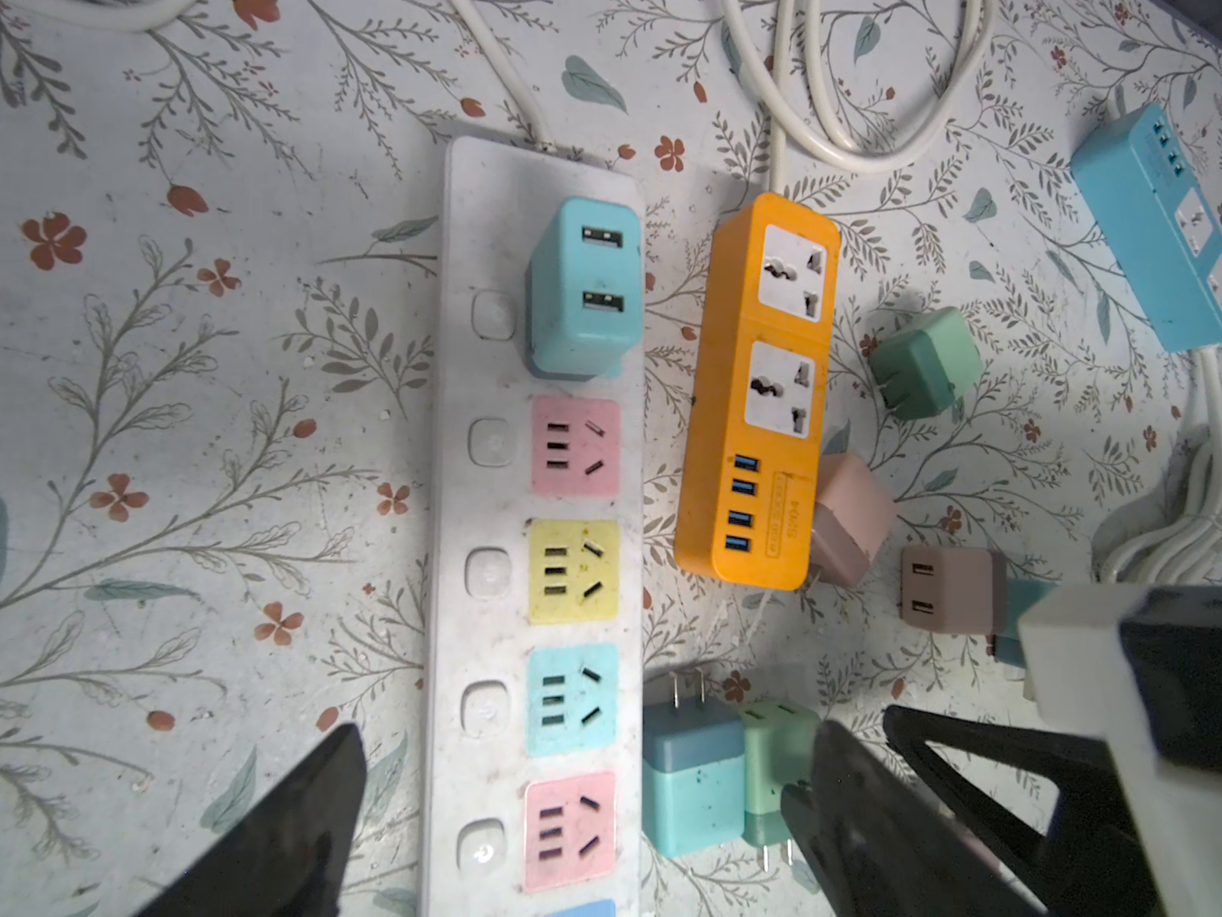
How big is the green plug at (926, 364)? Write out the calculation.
True size ≈ 4.5 cm
Edge pixels: (908, 325), (947, 409)
Apparent size = √((947 - 908)² + (409 - 325)²) = 93 px
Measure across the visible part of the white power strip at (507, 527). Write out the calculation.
True size ≈ 7.5 cm
Edge pixels: (433, 526), (641, 530)
Apparent size = √((641 - 433)² + (530 - 526)²) = 208 px
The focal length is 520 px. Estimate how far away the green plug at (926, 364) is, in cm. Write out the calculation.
Depth = focal length × true size / apparent size = 520 × 4.5 / 93 = 25.2 cm
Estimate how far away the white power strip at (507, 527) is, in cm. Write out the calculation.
Depth = focal length × true size / apparent size = 520 × 7.5 / 208 = 18.8 cm
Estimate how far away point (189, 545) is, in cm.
17.3
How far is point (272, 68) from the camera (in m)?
0.189
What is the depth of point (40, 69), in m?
0.166
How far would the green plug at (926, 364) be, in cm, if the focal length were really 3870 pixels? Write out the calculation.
Depth = focal length × true size / apparent size = 3870 × 4.5 / 93 = 187.3 cm
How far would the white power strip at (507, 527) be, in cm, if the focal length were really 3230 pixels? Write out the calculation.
Depth = focal length × true size / apparent size = 3230 × 7.5 / 208 = 116.5 cm
